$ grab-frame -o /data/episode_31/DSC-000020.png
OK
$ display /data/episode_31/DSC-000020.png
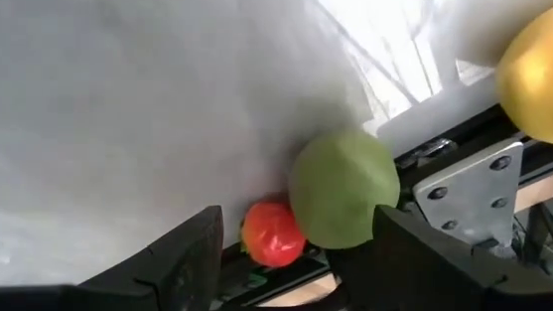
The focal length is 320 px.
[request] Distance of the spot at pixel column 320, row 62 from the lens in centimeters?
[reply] Depth: 11.1 cm.
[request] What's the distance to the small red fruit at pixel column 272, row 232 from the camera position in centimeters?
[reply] It's roughly 14.7 cm from the lens.
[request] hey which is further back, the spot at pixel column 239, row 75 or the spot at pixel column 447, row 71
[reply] The spot at pixel column 447, row 71, I'd say.
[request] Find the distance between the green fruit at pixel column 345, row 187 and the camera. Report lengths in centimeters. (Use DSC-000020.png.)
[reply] 10.9 cm or so.
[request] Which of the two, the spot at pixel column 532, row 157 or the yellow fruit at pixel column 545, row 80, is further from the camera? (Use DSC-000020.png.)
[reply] Probably the spot at pixel column 532, row 157.
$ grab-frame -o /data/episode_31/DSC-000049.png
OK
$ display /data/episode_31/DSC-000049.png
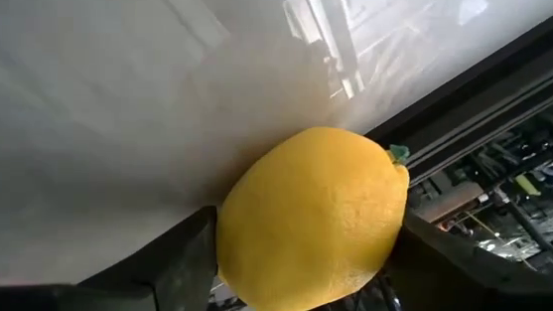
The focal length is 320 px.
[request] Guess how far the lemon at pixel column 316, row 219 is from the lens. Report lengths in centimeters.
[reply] Looks like 8.5 cm.
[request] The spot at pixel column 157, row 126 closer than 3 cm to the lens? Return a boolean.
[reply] False
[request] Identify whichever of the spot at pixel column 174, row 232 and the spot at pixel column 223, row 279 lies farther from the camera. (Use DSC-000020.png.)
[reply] It would be the spot at pixel column 223, row 279.
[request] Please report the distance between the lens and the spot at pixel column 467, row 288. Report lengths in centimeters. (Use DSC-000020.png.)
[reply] Close to 6.3 cm.
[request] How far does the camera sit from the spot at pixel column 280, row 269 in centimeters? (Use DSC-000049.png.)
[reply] I'd estimate 8.7 cm.
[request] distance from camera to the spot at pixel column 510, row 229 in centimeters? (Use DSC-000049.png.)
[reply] Close to 308.1 cm.
